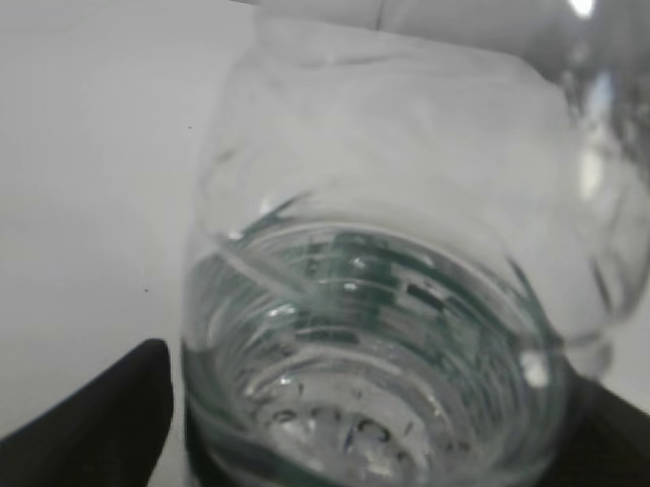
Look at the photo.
Prompt: farther from camera: point (x=11, y=259) or point (x=173, y=65)?
Response: It would be point (x=173, y=65).

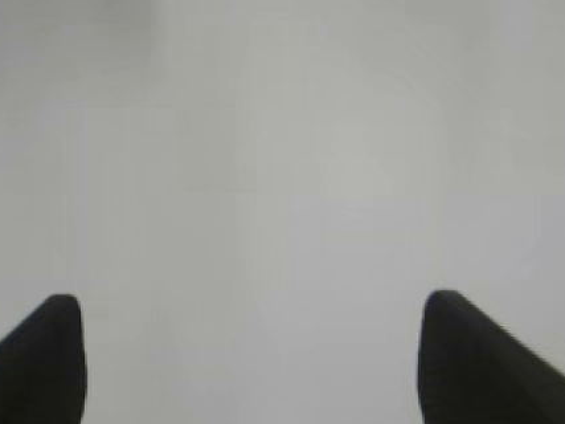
Prompt: farther from camera: point (x=434, y=264) or point (x=215, y=410)?
Response: It would be point (x=215, y=410).

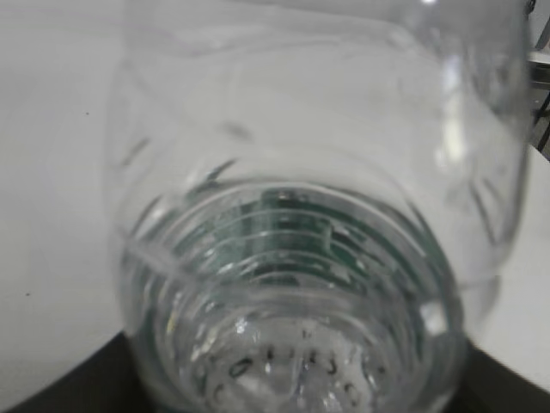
Prompt: farther from camera: point (x=115, y=307) or point (x=264, y=141)?
Response: It would be point (x=264, y=141).

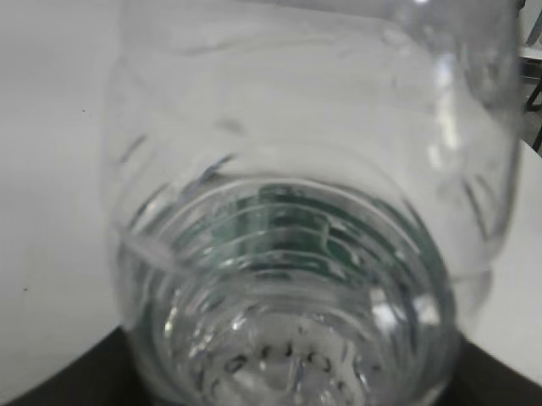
Prompt: farther from camera: point (x=291, y=95) or point (x=161, y=145)?
Response: It would be point (x=291, y=95).

